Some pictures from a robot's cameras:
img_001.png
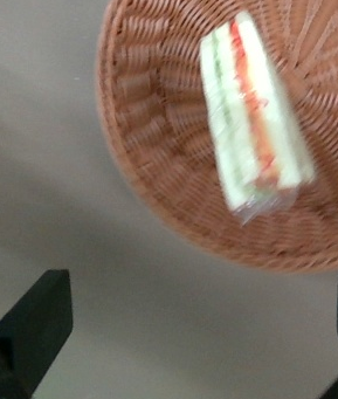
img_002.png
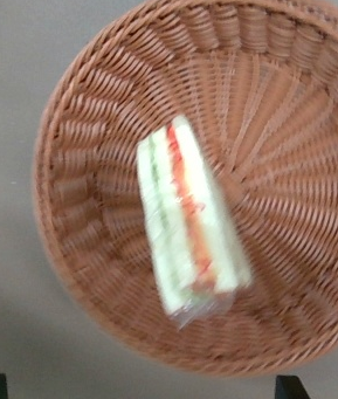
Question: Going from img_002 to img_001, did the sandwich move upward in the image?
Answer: yes

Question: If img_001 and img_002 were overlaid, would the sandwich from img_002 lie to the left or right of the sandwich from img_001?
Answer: left

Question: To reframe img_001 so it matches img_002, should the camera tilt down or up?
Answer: up

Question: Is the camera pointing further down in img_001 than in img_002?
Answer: yes

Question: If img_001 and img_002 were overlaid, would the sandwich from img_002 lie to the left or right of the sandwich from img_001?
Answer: left

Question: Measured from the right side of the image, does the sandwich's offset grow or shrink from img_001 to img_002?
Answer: grow

